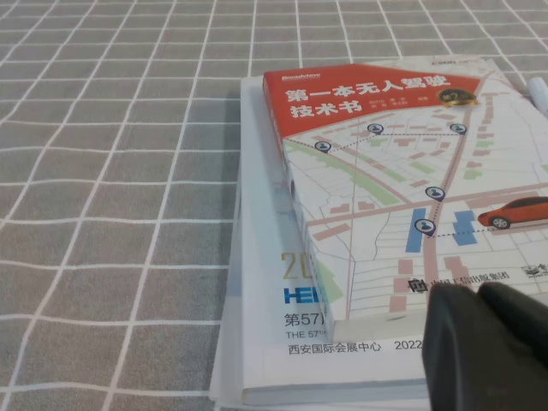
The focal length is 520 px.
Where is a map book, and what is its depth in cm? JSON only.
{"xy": [415, 156], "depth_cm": 31.4}
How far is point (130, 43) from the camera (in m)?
0.50
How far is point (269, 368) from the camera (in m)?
0.22
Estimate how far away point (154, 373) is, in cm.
24.0
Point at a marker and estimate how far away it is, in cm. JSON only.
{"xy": [425, 226], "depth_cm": 26.5}
